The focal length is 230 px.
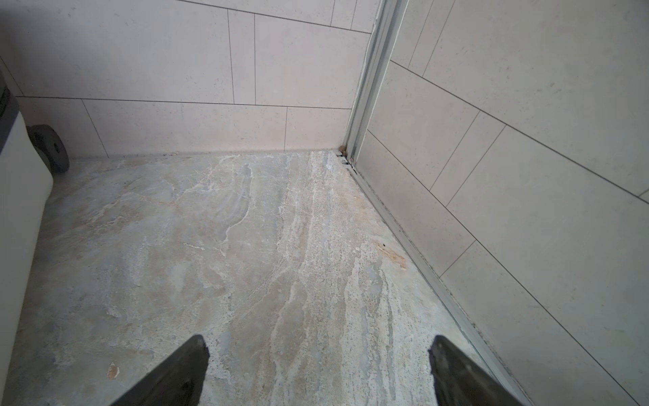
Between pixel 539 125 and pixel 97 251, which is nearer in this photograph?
pixel 539 125

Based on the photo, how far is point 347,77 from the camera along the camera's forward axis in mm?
444

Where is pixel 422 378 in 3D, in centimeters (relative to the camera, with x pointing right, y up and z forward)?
(11.0, -14.8, 22.6)

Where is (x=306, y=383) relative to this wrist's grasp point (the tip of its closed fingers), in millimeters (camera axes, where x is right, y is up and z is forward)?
(-4, -89, 113)

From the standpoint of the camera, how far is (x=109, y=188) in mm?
324

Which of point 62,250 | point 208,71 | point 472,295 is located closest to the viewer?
point 62,250

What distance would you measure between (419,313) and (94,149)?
0.546m

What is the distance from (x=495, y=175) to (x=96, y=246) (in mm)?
478

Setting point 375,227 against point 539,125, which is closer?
point 539,125

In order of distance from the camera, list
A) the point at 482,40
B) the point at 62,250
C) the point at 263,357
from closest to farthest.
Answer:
1. the point at 263,357
2. the point at 62,250
3. the point at 482,40

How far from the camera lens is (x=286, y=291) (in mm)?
264

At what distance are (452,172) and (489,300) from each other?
168mm

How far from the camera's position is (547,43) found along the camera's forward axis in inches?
8.76

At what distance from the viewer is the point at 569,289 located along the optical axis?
0.224 metres

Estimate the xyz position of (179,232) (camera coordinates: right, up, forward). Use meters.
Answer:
(-0.171, -0.017, 0.293)

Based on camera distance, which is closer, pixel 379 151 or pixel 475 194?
pixel 475 194

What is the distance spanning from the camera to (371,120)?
48.4 centimetres

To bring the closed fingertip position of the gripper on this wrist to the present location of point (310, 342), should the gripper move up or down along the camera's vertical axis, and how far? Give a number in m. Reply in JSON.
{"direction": "down", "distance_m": 0.067}

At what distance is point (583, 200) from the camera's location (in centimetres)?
21.2

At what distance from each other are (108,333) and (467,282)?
422mm

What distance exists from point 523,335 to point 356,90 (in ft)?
1.476

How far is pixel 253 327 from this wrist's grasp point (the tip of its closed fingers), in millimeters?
159

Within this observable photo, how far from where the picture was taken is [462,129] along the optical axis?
12.15 inches

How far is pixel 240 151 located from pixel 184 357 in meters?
0.442

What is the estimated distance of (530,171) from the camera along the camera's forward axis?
0.247 meters

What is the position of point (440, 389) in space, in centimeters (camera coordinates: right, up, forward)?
(4.7, -5.8, 8.3)

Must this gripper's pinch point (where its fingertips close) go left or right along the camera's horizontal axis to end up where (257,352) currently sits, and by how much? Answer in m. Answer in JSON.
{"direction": "left", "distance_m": 0.051}
